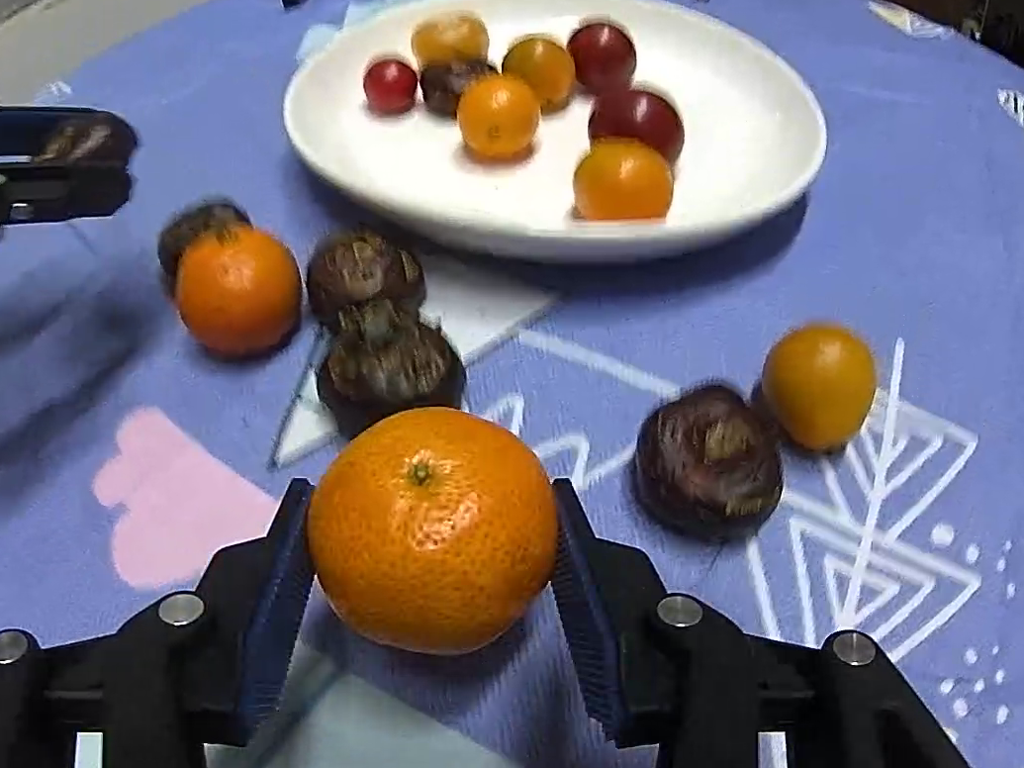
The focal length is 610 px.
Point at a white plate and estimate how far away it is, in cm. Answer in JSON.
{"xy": [745, 142], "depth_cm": 25.2}
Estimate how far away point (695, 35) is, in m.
0.302
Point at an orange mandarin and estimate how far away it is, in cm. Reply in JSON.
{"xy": [431, 528], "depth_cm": 9.1}
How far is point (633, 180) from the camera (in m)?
0.195
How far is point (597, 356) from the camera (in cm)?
19.1
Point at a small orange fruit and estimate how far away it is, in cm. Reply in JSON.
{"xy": [817, 383], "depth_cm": 14.4}
